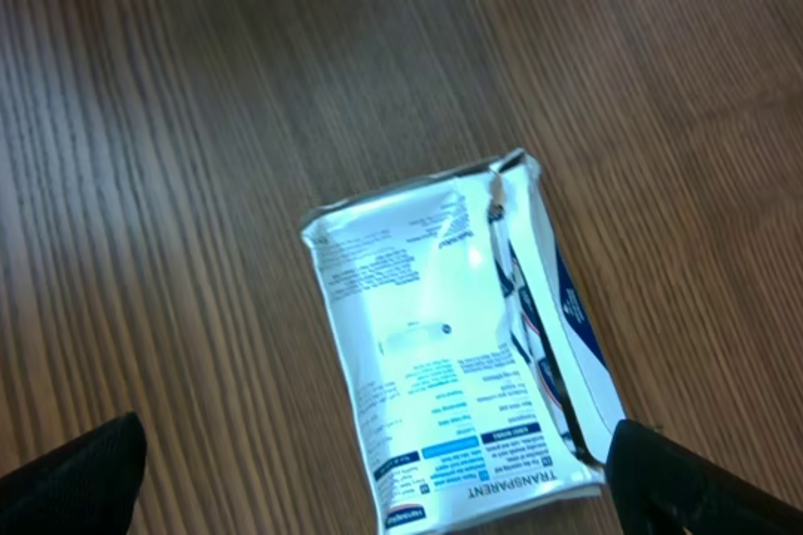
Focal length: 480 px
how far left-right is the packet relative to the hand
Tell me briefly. My estimate is 2.6 cm right.
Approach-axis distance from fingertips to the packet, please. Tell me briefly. Roughly 5.9 cm.
